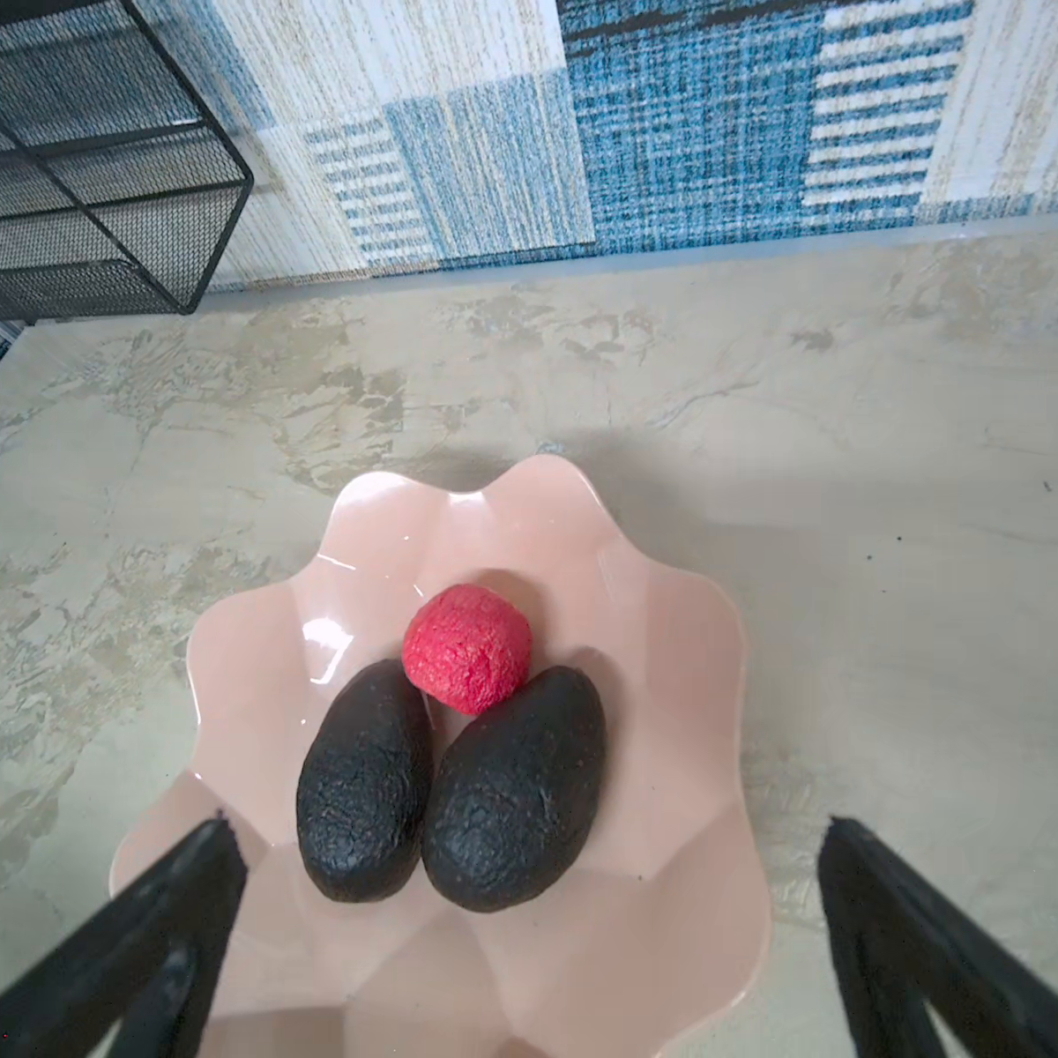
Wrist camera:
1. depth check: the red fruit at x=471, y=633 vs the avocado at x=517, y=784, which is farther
The red fruit.
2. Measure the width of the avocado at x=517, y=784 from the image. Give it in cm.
Approximately 6.0 cm.
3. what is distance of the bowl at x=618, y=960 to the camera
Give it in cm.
Roughly 20.3 cm from the viewpoint.
